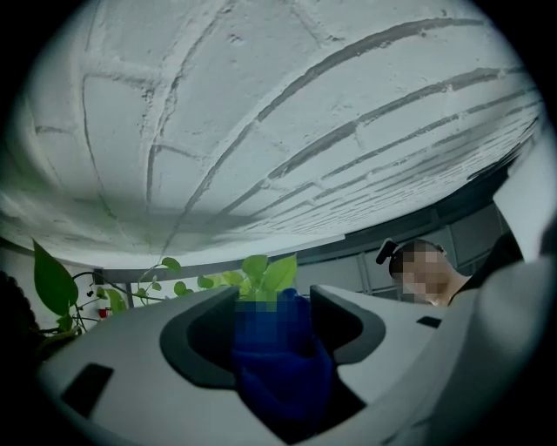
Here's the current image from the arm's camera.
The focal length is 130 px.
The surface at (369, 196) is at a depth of 33.1cm.
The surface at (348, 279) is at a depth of 181.9cm.
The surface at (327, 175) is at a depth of 19.4cm.
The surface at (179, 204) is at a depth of 18.0cm.
